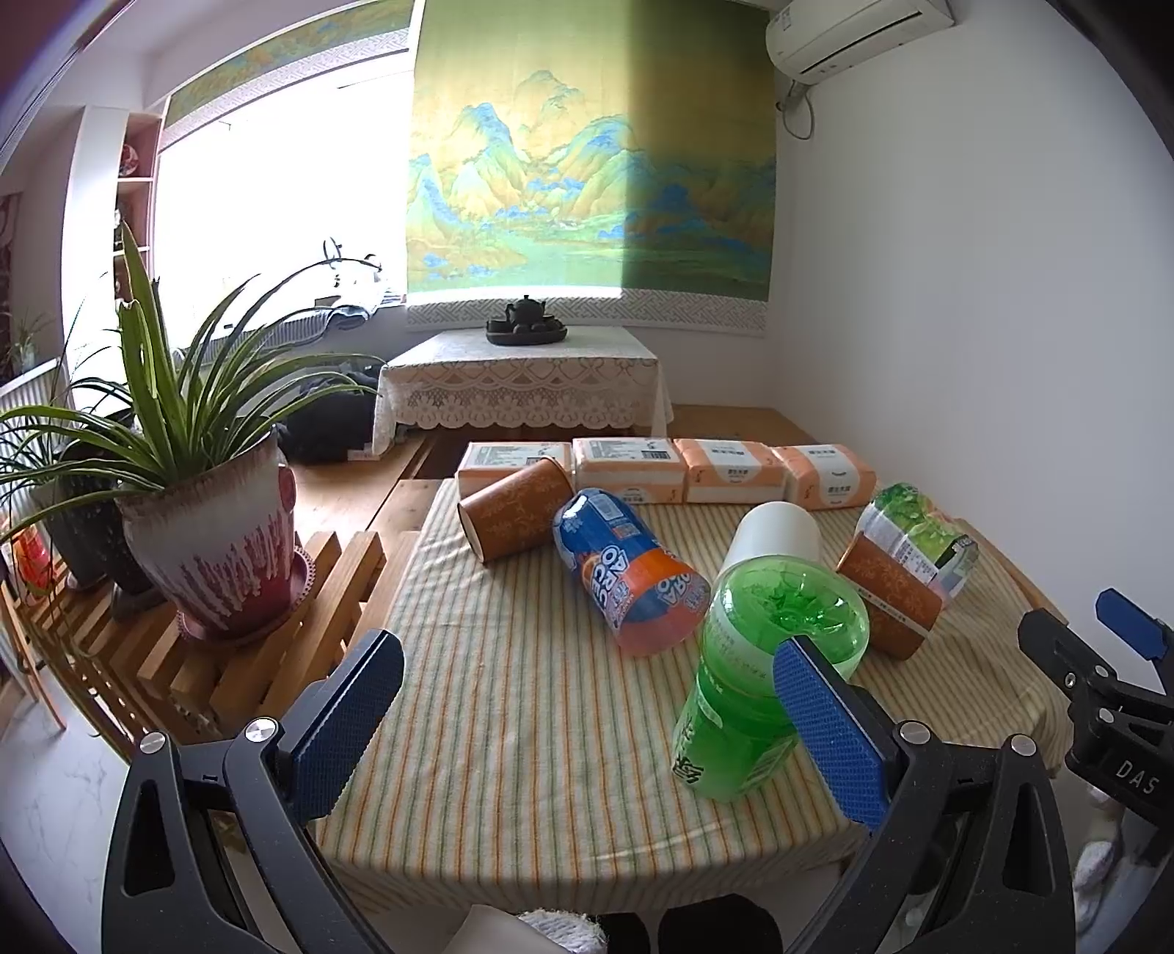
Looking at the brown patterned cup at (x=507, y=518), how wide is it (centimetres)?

Somewhere near 6 centimetres.

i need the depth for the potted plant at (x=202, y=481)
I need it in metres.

The camera is 0.21 metres from the potted plant at (x=202, y=481).

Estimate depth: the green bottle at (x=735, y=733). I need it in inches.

About 6 inches from the camera.

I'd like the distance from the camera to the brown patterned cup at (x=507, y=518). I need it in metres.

Somewhere near 0.35 metres.

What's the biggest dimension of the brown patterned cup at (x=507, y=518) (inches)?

It's 4 inches long.

